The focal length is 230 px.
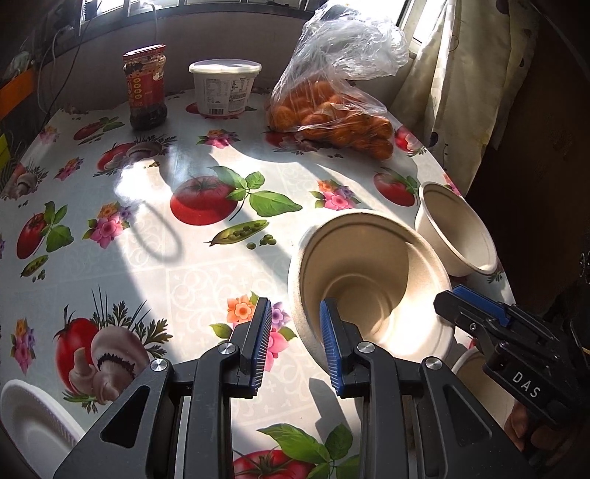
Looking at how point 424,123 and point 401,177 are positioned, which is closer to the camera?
point 401,177

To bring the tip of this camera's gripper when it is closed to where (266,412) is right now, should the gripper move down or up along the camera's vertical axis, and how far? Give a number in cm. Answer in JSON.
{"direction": "down", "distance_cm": 7.4}

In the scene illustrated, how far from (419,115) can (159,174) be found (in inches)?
26.62

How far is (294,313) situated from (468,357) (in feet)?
0.475

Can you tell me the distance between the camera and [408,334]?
0.487ft

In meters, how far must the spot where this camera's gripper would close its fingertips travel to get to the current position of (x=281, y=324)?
0.035

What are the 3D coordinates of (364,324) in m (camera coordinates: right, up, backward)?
(0.056, -0.061, -0.165)

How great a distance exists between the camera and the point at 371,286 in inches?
7.19

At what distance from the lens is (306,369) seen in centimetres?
14.2

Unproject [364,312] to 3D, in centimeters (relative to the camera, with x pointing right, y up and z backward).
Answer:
(5.7, -5.2, -17.1)

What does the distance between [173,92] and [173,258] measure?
0.432 metres

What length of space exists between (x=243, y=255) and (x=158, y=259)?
2.86 inches

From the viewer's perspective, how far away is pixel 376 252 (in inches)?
6.92

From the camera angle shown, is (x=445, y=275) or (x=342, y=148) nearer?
(x=445, y=275)

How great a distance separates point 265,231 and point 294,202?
0.048 meters

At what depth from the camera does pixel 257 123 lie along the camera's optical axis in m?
0.315

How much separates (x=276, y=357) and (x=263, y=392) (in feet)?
0.090

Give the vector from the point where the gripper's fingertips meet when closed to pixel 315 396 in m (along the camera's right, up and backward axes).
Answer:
(0.015, -0.068, -0.001)

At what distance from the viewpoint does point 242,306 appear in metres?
0.158

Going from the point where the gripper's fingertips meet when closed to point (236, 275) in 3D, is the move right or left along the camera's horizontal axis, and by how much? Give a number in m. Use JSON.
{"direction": "left", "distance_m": 0.044}

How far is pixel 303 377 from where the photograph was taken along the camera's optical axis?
138mm

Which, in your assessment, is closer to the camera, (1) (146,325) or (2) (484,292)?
(1) (146,325)

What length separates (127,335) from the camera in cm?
12.3

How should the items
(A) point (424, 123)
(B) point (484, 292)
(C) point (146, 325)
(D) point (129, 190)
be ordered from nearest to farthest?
(C) point (146, 325)
(D) point (129, 190)
(B) point (484, 292)
(A) point (424, 123)

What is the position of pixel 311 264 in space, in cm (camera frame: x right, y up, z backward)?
(1.1, -1.1, -14.6)

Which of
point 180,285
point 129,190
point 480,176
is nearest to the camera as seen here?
point 180,285

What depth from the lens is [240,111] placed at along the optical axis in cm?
32.5
